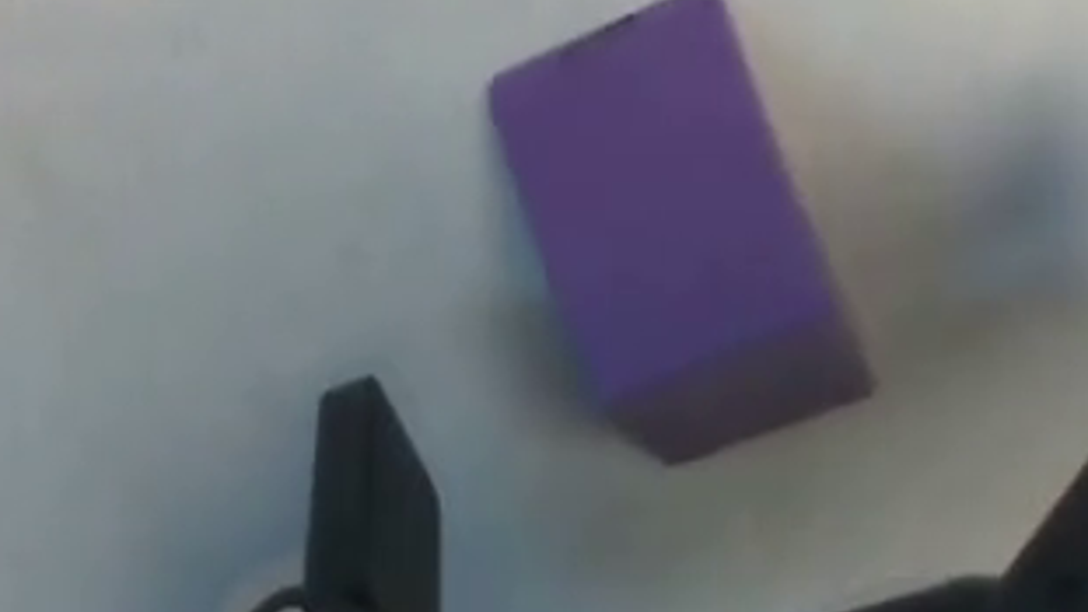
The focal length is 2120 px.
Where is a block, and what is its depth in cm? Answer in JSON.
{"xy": [680, 218], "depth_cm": 23.5}
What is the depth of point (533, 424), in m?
0.275
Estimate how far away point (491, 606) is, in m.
0.292
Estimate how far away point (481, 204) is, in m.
0.257
